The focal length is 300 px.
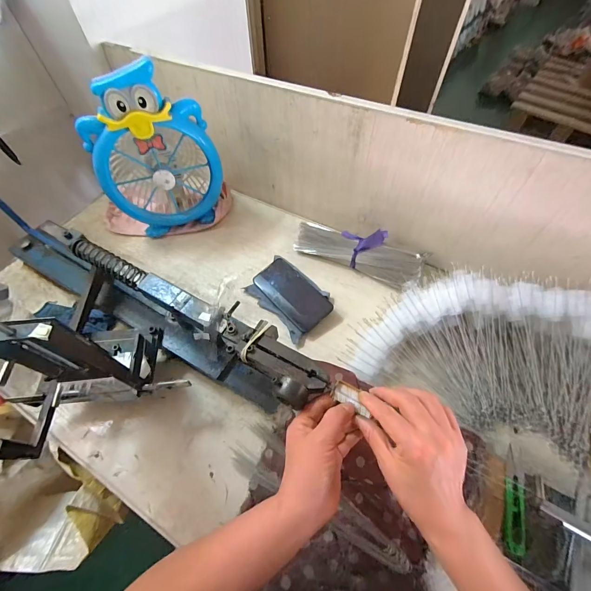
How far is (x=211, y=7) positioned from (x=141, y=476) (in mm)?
1100

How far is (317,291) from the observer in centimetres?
57.0

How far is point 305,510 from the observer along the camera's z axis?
0.27 meters

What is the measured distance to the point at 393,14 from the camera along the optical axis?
3.188 feet

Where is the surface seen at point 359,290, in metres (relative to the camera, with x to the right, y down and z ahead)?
(0.129, -0.010, 0.605)

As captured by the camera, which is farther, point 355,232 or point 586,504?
point 355,232

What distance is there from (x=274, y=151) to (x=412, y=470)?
0.59m

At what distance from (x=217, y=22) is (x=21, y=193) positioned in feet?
2.50

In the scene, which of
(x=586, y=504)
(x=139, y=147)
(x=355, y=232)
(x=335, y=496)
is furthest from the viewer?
(x=355, y=232)

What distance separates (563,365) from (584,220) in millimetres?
218

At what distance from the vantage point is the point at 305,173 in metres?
0.63

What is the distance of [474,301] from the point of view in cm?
48.2

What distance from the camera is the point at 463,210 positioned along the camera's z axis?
513mm

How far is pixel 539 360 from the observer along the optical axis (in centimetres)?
47.3

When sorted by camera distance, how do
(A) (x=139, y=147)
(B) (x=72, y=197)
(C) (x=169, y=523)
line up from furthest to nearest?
(B) (x=72, y=197) > (A) (x=139, y=147) > (C) (x=169, y=523)

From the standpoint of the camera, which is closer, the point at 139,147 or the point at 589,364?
the point at 589,364

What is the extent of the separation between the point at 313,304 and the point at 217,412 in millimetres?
246

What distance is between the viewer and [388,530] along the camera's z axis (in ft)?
1.26

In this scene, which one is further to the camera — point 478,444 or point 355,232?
point 355,232

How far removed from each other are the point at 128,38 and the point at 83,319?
2.185ft

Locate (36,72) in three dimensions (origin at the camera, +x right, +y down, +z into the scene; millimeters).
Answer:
(-682, -587, 791)

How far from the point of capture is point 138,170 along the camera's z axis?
676 mm

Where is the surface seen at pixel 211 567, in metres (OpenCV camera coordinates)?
(-0.072, 0.234, 0.259)
